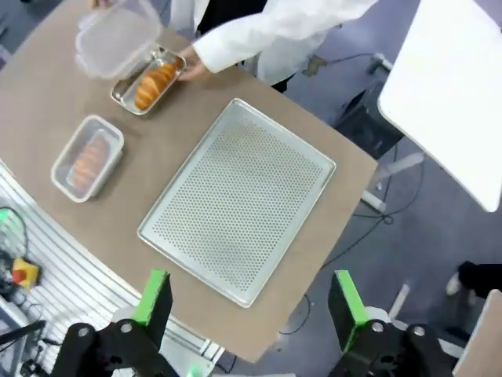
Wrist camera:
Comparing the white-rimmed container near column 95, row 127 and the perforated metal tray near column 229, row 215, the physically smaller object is the white-rimmed container.
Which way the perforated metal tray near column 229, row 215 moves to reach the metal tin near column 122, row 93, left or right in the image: left.
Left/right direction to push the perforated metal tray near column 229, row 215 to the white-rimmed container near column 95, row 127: left.
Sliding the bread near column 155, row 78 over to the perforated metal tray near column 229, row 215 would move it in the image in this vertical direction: down.
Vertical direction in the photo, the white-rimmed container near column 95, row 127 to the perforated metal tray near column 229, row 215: down.
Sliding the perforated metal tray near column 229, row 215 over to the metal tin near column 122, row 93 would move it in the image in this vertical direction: up.
